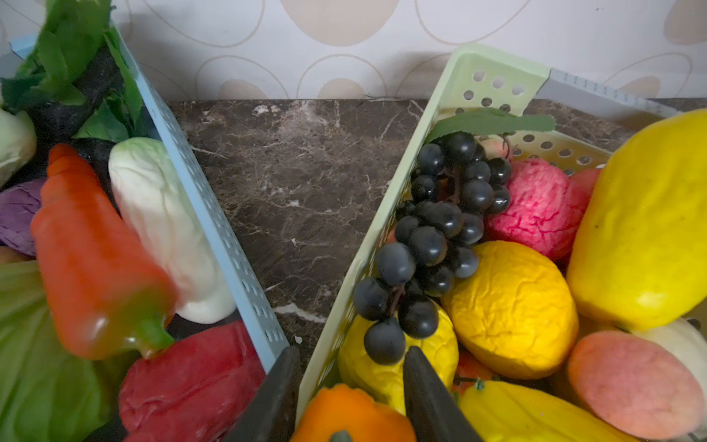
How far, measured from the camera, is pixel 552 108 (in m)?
0.266

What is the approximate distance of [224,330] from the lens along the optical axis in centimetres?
14.1

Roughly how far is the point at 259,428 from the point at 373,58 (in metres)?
0.277

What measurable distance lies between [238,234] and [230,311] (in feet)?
0.262

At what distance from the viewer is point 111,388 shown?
12.6 cm

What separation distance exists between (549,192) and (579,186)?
3.0 cm

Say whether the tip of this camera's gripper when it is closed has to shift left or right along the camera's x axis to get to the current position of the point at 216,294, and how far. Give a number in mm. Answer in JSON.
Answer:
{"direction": "left", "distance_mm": 75}

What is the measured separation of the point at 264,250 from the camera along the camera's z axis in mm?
208

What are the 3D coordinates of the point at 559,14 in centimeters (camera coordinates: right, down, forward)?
(18.4, -17.0, 21.7)

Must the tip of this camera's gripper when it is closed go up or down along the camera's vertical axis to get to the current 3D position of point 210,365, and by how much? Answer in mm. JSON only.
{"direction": "down", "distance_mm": 21}

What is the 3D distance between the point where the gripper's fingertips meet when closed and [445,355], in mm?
60

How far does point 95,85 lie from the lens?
175 millimetres

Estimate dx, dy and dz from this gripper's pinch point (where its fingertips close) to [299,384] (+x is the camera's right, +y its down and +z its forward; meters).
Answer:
(-0.019, 0.008, 0.001)

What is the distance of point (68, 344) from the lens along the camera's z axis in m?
0.102

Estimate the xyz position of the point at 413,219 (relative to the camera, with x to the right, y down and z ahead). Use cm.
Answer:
(3.4, -0.1, 13.4)

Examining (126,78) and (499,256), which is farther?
(126,78)

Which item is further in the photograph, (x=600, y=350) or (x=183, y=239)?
(x=183, y=239)

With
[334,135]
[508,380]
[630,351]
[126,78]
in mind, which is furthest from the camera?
[334,135]

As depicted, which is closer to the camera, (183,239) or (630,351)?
(630,351)

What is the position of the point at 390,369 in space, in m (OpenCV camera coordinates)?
(0.019, 0.065, 0.116)

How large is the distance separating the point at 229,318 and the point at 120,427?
90 mm

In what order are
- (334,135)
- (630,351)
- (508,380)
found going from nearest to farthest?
(630,351) < (508,380) < (334,135)

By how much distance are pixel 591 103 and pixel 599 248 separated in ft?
0.337

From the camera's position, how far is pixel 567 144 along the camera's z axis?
7.61 inches

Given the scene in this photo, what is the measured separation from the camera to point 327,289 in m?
0.198

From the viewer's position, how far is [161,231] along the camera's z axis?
143 millimetres

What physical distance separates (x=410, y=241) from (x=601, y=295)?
97 mm
